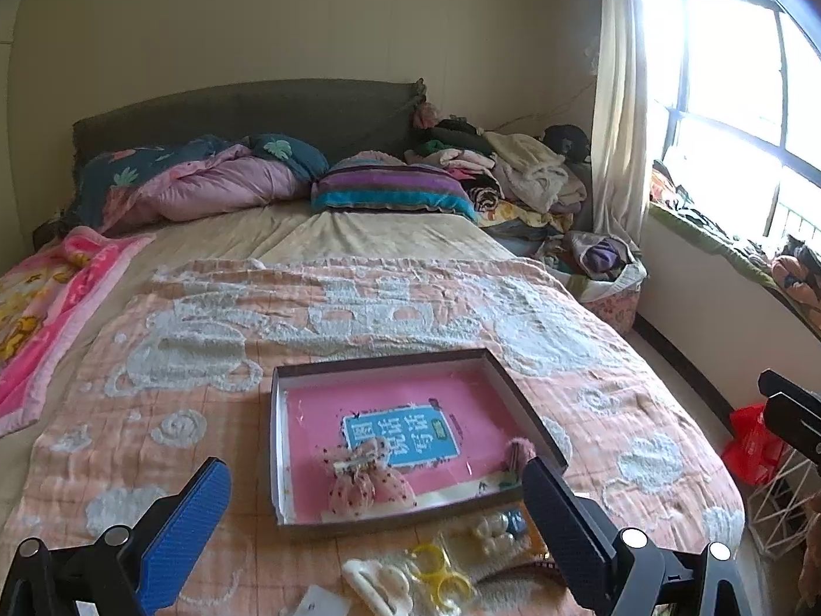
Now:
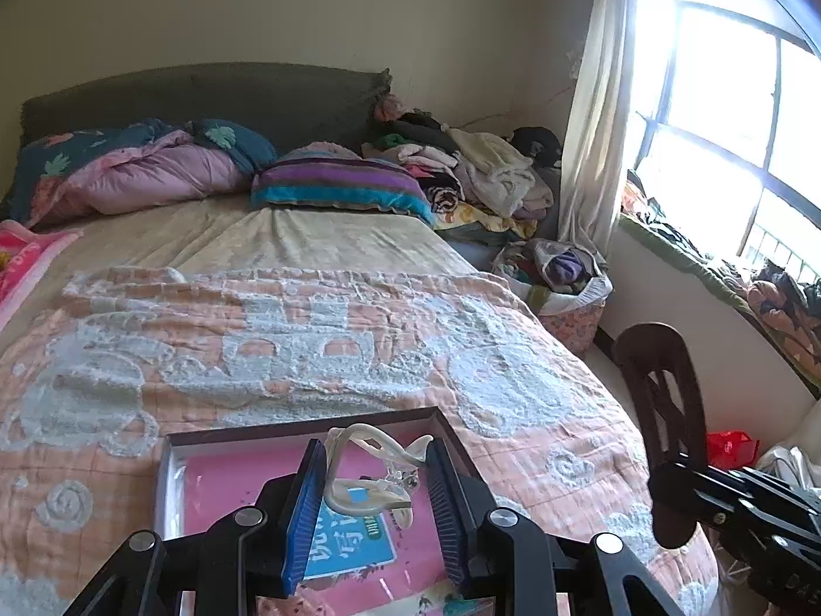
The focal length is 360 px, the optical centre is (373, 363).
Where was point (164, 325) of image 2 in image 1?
[256, 300]
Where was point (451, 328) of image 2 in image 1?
[496, 301]
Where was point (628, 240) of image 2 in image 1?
[658, 227]
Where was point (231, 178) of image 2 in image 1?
[290, 186]
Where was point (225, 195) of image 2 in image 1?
[284, 201]
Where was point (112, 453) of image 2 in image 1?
[222, 389]
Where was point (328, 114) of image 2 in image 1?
[371, 125]
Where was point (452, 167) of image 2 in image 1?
[490, 168]
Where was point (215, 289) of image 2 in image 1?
[296, 273]
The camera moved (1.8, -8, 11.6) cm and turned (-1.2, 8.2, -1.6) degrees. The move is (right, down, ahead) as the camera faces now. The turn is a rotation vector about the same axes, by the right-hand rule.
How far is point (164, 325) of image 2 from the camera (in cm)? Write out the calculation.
Same point in image 1: (256, 300)
Lens distortion: too large to triangulate
Depth by eye ≈ 49.2 cm
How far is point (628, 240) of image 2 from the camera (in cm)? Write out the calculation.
Same point in image 1: (658, 227)
Lens distortion: too large to triangulate
Depth by eye ≈ 139.3 cm
